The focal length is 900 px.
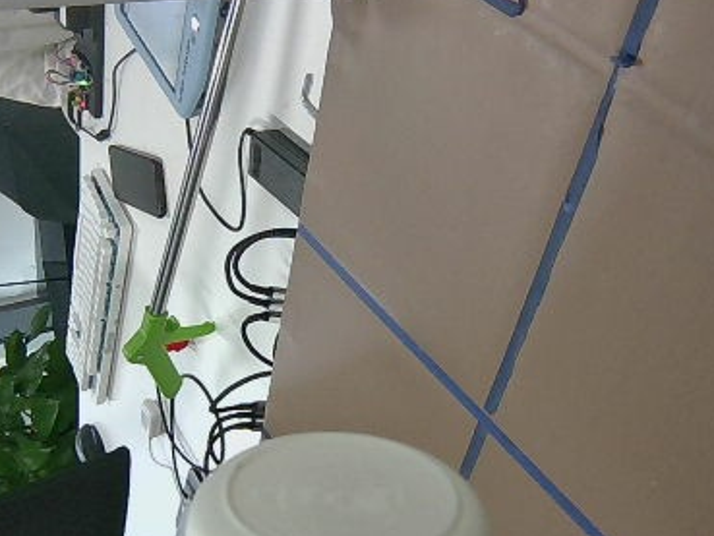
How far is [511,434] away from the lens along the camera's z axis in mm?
577

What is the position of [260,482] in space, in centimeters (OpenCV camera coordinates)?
(-1.8, 3.9, 16.1)

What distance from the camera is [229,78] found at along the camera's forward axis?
927 mm

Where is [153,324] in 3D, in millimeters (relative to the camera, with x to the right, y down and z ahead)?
(-232, 64, 1020)

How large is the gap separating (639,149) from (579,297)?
92mm

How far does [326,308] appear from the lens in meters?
0.730

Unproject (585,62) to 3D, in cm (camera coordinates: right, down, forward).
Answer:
(11.7, -10.5, 47.1)

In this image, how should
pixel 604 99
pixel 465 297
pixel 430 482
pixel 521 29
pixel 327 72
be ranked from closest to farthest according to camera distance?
pixel 430 482, pixel 604 99, pixel 521 29, pixel 465 297, pixel 327 72

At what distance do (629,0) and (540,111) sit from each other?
7.9 cm

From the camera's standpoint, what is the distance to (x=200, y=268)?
42.57 inches

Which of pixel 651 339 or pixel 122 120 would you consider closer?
pixel 651 339

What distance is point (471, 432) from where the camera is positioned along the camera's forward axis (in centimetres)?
61.1

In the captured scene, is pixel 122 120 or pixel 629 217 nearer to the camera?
pixel 629 217

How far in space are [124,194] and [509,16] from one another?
0.828 m

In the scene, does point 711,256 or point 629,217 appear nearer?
point 711,256

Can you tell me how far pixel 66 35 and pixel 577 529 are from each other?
4.183 feet

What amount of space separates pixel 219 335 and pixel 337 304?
1.320ft

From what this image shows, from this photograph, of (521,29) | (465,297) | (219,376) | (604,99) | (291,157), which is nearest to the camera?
(604,99)

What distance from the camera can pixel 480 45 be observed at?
528 millimetres

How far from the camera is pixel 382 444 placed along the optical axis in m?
0.173

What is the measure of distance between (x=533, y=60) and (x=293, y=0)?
14.27 inches

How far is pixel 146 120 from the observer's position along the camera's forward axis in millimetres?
1136

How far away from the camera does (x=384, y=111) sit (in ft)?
2.011
